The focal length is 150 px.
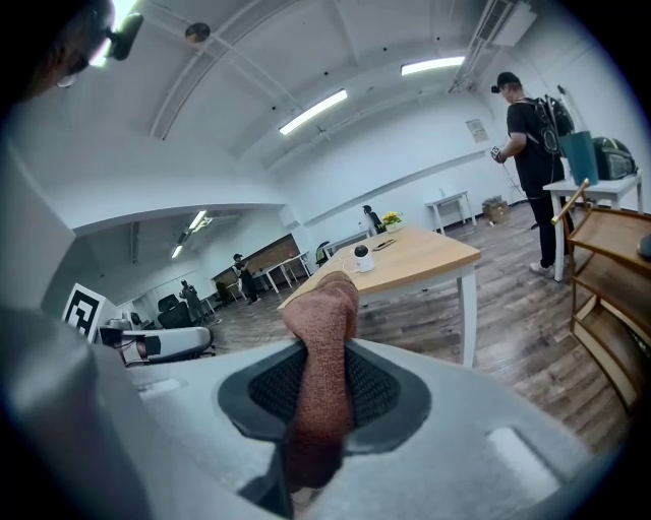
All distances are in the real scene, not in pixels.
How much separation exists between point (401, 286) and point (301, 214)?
3805 millimetres

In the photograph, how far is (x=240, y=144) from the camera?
2.433 metres

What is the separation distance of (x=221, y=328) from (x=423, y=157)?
237.90 inches

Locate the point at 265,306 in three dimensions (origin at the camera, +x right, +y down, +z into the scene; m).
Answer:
(-1.454, 1.050, 3.422)

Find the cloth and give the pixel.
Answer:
[323,355]

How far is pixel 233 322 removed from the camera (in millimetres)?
3198

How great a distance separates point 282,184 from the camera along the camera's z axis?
3783 millimetres

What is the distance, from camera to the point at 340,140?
9.995 feet

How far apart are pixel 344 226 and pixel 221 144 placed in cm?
325.9

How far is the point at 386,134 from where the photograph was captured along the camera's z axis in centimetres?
269.8

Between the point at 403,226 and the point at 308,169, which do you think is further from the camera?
the point at 308,169

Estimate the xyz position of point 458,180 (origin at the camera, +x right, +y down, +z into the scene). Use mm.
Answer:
(2859, -1792, 2527)

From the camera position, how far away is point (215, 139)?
2.011 m

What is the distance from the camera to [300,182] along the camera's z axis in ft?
11.913

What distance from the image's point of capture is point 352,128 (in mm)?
2866

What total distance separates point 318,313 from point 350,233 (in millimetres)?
3788

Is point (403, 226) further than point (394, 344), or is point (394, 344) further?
point (403, 226)
